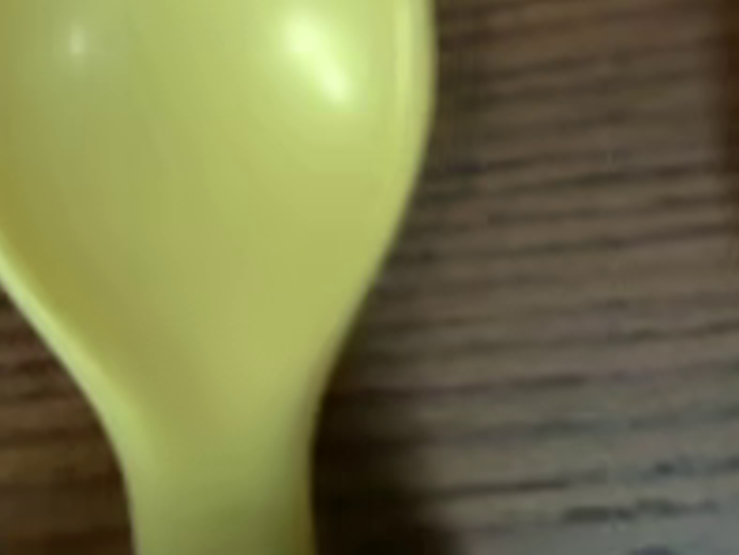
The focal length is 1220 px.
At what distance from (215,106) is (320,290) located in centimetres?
1.4

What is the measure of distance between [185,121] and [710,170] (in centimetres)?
4.0

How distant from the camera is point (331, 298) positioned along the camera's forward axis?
8.2 centimetres

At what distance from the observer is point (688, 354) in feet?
0.327

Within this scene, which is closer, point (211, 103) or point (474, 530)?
point (211, 103)

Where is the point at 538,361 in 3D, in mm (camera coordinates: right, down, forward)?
(12, 6, 97)

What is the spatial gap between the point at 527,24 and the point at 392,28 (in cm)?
1.4

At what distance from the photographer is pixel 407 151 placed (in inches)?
3.24

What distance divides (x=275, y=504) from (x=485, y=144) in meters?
0.030

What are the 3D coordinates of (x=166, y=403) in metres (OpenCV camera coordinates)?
(-0.014, 0.008, 0.080)

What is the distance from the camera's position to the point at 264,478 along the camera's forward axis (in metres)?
0.083

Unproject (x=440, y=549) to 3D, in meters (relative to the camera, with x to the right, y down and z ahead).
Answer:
(0.005, 0.021, 0.099)

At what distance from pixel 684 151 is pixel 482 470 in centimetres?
2.8

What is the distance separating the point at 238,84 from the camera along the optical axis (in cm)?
7.9

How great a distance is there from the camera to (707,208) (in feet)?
0.318

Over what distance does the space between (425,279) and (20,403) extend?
3.2cm

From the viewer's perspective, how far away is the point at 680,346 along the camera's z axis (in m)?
0.099

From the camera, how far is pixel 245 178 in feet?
0.262

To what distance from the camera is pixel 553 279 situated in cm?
9.6
